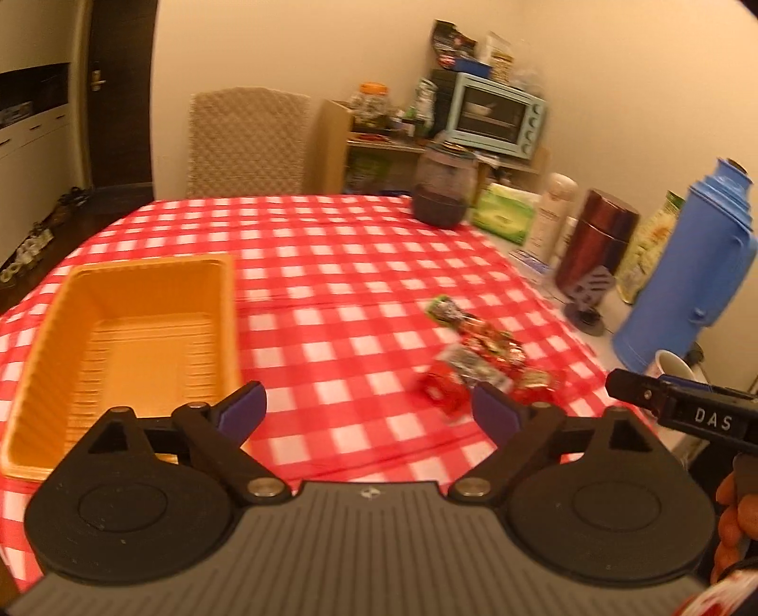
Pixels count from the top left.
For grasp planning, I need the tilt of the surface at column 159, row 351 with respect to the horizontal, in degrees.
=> 0 deg.
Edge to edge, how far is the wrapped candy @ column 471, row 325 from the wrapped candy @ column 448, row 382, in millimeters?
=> 38 mm.
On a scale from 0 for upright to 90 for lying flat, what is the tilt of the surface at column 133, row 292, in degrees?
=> 14 deg.
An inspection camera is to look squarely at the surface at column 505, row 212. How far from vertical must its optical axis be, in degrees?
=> 64 deg.
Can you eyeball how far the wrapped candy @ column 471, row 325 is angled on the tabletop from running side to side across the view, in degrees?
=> 24 deg.
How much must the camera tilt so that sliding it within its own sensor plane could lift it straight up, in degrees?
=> 37 deg.
